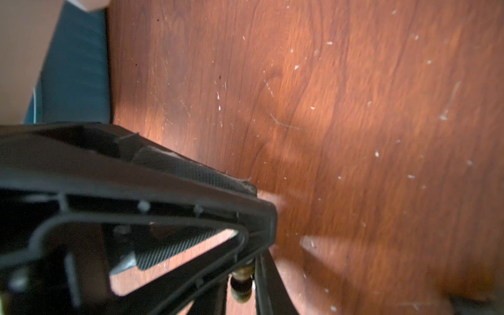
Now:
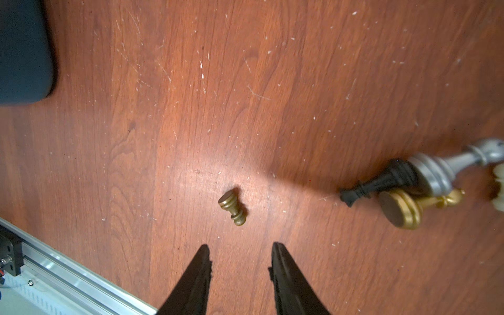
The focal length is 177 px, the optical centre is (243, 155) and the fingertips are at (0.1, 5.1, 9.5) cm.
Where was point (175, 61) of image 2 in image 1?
[194, 95]
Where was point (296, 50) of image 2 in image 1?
[336, 57]
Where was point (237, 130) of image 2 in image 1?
[259, 172]
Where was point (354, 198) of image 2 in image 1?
out of view
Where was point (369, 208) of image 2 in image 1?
out of view
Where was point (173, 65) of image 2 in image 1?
[193, 100]
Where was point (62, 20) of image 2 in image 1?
[119, 75]
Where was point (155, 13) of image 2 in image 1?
[180, 53]
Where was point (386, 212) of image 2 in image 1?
out of view
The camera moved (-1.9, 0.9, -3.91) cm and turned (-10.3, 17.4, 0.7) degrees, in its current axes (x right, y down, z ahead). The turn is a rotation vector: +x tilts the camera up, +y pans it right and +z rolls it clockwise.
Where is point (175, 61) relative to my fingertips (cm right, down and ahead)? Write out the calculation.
Match in image 1: (194, 95)
Lens distortion: small
Without the rotation = (194, 95) rotated by (10.3, -17.4, -0.7) degrees = (119, 44)
Shift in x = 119 - 175 = -56 px
Pixels from centre = 119 - 243 = -124 px
Depth = (focal length * move right - pixels from centre * move ahead) / shift = (177 * (-1.9) - (-124) * (-3.91)) / (-56) = (-336.3 - 484.84) / (-56) = -821.14 / (-56) = 14.7 cm
Right of the camera: about -5.7 cm
Down from the camera: about -7.3 cm
Offset = (right, down, depth) - fingertips = (-5.7, -7.3, 14.7) - (0.1, 5.1, 9.5) = (-5.8, -12.4, 5.2) cm
Between the fingers? no
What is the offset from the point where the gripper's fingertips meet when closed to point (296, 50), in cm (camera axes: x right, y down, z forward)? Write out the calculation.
Match in image 1: (336, 57)
Lens distortion: small, but non-square pixels can throw off triangulation
Depth by eye: about 12.3 cm
Right of the camera: about 3.7 cm
Down from the camera: about -6.8 cm
Offset = (right, down, depth) - fingertips = (3.7, -6.8, 12.3) - (0.1, 5.1, 9.5) = (3.6, -11.9, 2.8) cm
Between the fingers? no
